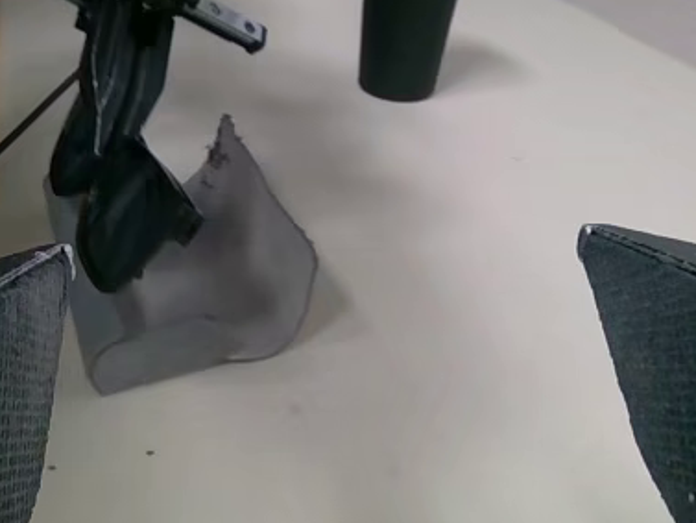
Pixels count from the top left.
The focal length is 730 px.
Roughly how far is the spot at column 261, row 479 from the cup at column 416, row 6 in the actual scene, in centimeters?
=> 34.7 centimeters
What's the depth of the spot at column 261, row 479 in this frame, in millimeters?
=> 261 millimeters
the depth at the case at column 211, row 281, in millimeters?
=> 342 millimeters
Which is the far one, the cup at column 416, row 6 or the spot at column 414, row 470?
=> The cup at column 416, row 6
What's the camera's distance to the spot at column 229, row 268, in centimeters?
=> 35.1 centimeters
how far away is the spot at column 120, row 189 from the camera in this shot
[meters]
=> 0.277 meters
